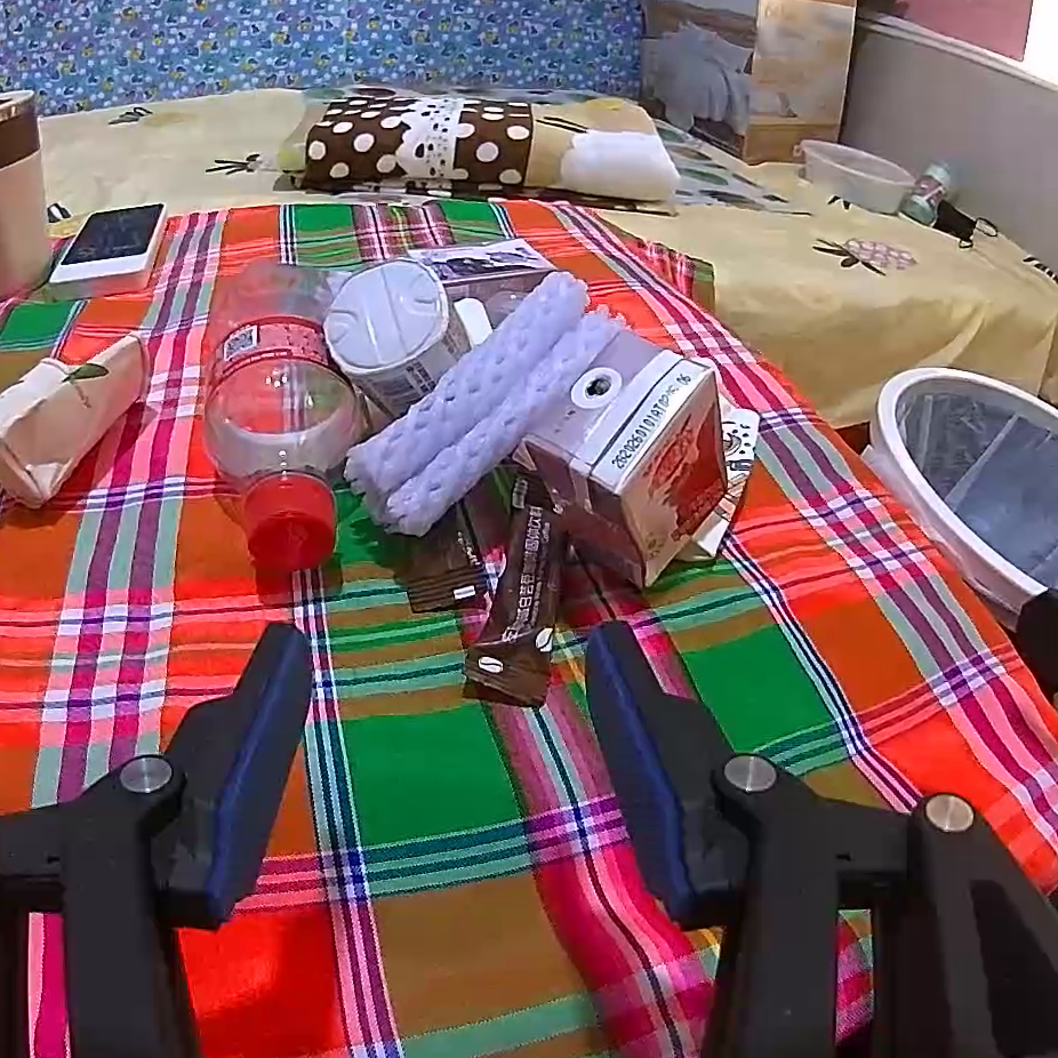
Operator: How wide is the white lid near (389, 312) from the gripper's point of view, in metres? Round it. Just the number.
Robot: 0.05
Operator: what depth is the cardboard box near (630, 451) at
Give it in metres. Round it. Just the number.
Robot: 0.19
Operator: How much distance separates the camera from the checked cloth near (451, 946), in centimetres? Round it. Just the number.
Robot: 14
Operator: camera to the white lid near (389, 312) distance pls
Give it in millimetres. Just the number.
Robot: 244
